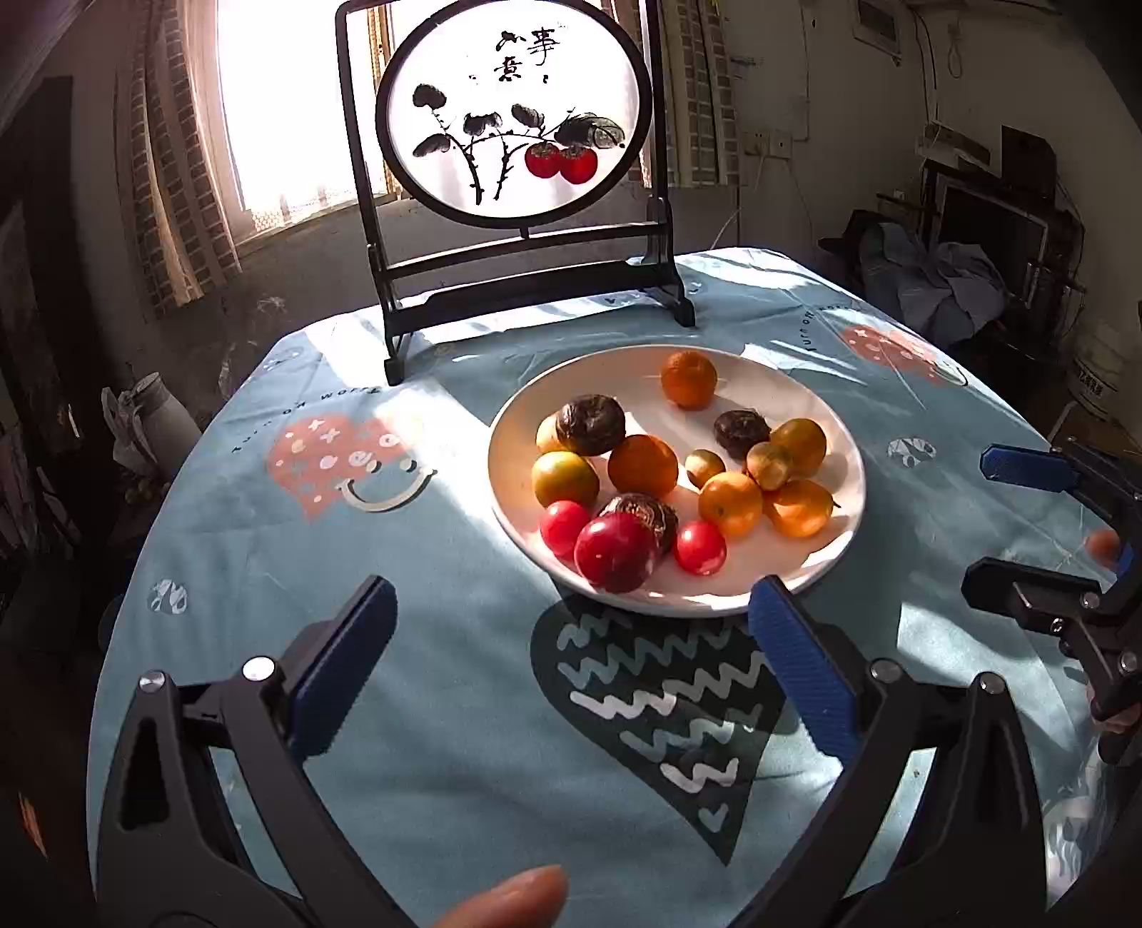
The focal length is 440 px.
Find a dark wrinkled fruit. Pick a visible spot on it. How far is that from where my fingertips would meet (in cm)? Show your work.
Where the fingertips would meet: pixel (570, 568), depth: about 13.1 cm
Dark wrinkled fruit: pixel (591, 423), depth: about 26.3 cm
Forward = object depth - fingertip depth = 26.3 - 13.1 = 13.2 cm
Right of the fingertips: about 1.2 cm
Down from the fingertips: about -5.3 cm
Distance = sqrt(forward^2 + right^2 + down^2) = sqrt(13.2^2 + 1.2^2 + (-5.3)^2) = 14.3 cm
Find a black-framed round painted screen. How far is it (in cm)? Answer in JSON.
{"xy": [514, 115], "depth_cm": 36.8}
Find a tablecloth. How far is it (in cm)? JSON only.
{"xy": [443, 714], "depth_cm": 18.4}
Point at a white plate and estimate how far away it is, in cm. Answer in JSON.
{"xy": [843, 493], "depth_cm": 24.4}
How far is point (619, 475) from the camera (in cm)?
26.1
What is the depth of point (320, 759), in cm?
15.8
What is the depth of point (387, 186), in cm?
84.0
